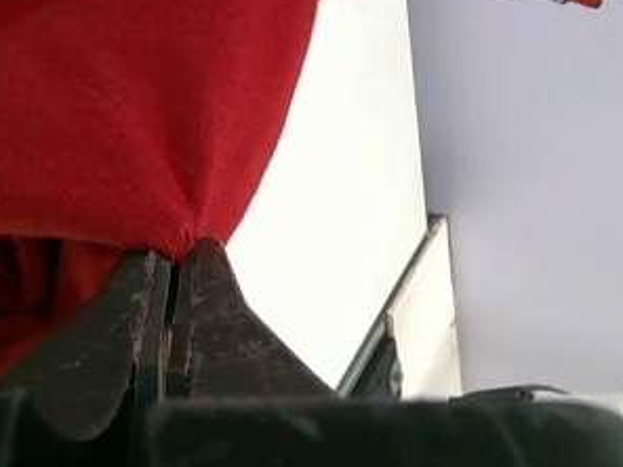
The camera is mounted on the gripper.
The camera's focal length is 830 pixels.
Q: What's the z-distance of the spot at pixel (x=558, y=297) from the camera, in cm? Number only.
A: 88.7
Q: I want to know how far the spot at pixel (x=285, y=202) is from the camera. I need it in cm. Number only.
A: 53.0
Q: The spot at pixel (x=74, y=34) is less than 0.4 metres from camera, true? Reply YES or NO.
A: YES
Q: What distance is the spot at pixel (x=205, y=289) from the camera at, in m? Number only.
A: 0.109
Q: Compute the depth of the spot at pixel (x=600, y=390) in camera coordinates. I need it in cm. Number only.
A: 92.9
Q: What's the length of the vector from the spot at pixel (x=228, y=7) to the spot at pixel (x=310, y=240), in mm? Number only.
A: 389
